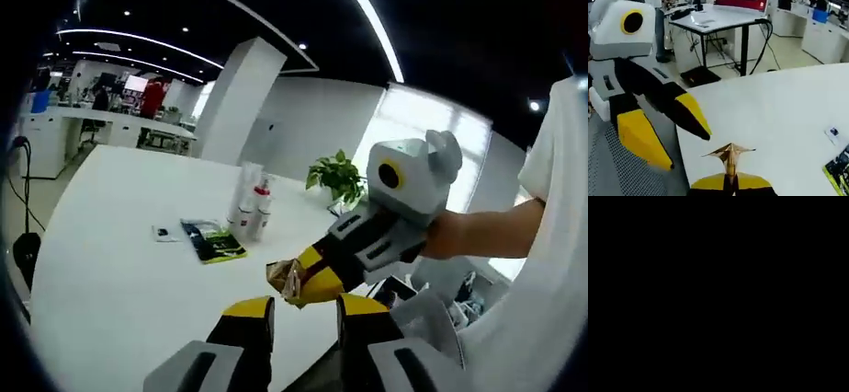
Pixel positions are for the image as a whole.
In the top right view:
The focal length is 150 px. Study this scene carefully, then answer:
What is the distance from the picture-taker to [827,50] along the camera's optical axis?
2031 mm

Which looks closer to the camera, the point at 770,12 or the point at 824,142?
the point at 824,142

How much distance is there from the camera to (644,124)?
0.299 feet

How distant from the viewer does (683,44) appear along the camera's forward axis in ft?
5.479

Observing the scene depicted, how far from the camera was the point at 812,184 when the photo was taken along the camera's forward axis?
20.1 cm

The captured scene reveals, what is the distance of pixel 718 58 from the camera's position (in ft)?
7.109

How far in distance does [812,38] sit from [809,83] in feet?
8.606

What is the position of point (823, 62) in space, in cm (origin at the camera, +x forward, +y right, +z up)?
(220.1, 197.5, 73.8)

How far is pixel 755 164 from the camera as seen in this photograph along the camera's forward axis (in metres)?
0.252

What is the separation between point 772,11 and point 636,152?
14.074ft

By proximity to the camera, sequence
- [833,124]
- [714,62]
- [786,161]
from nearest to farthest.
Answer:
1. [786,161]
2. [833,124]
3. [714,62]

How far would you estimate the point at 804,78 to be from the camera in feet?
1.570

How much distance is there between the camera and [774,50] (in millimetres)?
2547

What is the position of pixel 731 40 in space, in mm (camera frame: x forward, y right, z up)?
(1967, 179, 819)

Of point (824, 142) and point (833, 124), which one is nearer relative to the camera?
point (824, 142)

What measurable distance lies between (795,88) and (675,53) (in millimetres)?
1609
